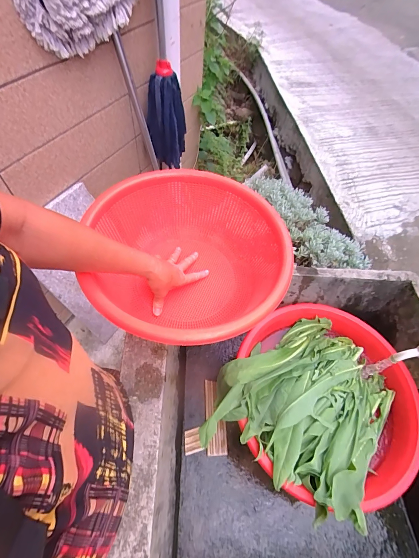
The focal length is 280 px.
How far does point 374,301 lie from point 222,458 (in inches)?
21.38

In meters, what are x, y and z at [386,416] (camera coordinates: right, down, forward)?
(0.403, 0.312, 0.636)

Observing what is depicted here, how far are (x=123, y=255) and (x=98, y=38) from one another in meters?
0.680

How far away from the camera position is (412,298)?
26.40 inches

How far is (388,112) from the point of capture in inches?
77.38

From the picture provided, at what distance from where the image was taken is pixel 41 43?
0.632 meters

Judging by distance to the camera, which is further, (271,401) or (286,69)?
(286,69)

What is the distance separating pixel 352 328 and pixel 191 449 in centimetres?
48.0

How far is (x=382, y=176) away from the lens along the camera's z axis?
1.616 metres

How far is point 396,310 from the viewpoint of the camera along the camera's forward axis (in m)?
0.714

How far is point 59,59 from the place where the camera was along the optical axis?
2.234 ft

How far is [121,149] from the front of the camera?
1068mm

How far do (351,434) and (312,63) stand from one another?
2720 mm

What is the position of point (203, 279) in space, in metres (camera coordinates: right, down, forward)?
(-0.013, 0.001, 0.625)

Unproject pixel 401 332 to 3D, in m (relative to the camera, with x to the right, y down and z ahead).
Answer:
(0.474, 0.133, 0.692)

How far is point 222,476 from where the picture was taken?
61.6 cm

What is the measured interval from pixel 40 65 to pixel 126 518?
92.8 centimetres

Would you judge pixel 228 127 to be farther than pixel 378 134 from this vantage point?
Yes

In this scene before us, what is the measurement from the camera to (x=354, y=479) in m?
0.556

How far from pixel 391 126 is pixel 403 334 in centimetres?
181.6

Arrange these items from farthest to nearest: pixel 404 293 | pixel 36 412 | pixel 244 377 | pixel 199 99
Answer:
pixel 199 99 → pixel 404 293 → pixel 244 377 → pixel 36 412

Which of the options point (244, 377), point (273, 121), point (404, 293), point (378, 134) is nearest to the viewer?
point (244, 377)

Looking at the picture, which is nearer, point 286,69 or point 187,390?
point 187,390
